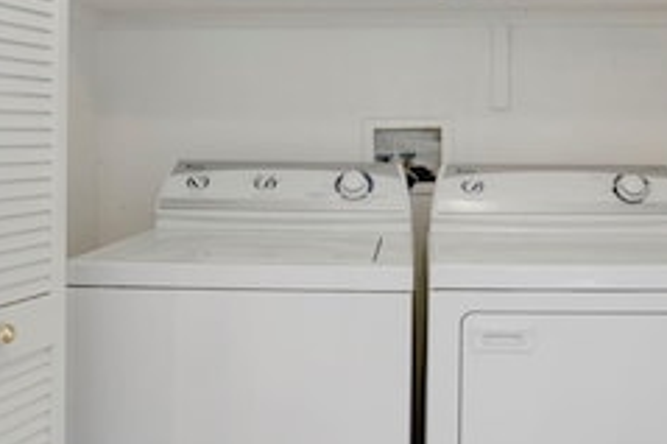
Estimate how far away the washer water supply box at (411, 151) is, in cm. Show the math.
Edges: (371, 153), (442, 153)
Actual span ≈ 20.2 cm
Span in the image = 442 - 371 = 71 px
Focal length ≈ 860 px
Distance from the camera = focal length * actual span / span in the image = 860 * 20.2 / 71 = 244.7 cm
